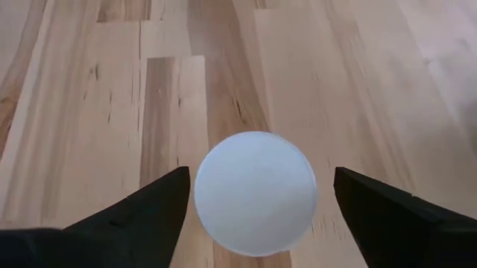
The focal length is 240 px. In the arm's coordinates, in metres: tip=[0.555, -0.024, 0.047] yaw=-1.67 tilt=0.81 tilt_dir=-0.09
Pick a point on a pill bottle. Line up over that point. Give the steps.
Pill bottle: at (256, 193)
Spot straight below the gripper: (266, 174)
Error right in the image ≈ -0.006 m
Error up in the image ≈ -0.014 m
Image right, in the arm's axes = (cos(yaw), sin(yaw)) = (cos(-1.67), sin(-1.67)) = (-0.099, -0.995)
Image up, in the arm's axes = (-sin(yaw), cos(yaw)) = (0.995, -0.099)
Move = error right × image right + error up × image up = -0.006 × (-0.099, -0.995) + (-0.014) × (0.995, -0.099) = (-0.013, 0.007) m
New position = tip + move = (0.555, -0.024) + (-0.013, 0.007) = (0.542, -0.017) m
Distance to move = √((-0.013)² + 0.007²) = 0.015 m
Lined up already (within 0.02 m)? 0.015 < 0.02, so yes
